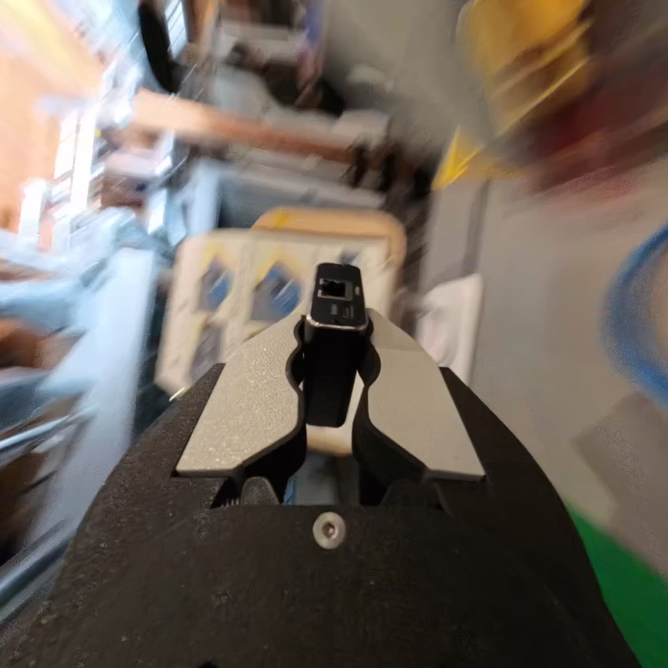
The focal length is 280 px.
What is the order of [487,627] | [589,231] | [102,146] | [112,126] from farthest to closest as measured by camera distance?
1. [102,146]
2. [112,126]
3. [589,231]
4. [487,627]

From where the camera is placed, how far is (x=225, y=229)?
14.516ft

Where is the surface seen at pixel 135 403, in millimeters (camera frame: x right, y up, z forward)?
(-1938, -682, 2741)

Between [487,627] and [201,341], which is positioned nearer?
[487,627]

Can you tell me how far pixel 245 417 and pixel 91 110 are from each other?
3382mm

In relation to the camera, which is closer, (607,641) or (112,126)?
(607,641)

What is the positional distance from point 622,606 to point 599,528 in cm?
4.3

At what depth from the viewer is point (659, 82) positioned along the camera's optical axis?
204mm

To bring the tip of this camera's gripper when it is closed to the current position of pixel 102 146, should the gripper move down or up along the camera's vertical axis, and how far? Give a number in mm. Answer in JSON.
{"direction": "up", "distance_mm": 1813}

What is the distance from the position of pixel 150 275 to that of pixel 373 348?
10.404 ft

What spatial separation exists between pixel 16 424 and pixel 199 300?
8.276ft

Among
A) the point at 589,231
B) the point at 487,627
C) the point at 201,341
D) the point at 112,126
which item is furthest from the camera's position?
the point at 112,126

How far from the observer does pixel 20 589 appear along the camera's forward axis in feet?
6.654

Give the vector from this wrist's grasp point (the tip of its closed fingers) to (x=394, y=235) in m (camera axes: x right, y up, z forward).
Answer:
(0.084, 0.128, 0.241)

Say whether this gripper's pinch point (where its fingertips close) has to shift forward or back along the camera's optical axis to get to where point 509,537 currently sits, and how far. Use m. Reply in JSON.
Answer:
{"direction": "back", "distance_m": 0.092}

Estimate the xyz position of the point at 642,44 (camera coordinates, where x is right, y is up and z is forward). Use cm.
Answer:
(22.8, 21.4, 20.7)

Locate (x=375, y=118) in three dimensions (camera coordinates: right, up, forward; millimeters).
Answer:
(380, 1970, 2562)

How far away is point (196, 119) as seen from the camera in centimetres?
243.0

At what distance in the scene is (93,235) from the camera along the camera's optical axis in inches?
89.94

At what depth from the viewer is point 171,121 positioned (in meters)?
2.372

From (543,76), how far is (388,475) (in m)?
0.297

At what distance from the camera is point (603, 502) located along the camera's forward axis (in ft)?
0.671

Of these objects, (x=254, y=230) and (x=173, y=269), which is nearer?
(x=254, y=230)

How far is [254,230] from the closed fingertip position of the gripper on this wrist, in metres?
0.346

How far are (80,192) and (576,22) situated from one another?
127.38 inches

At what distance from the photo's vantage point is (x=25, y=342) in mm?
2426

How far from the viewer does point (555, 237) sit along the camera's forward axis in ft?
0.903
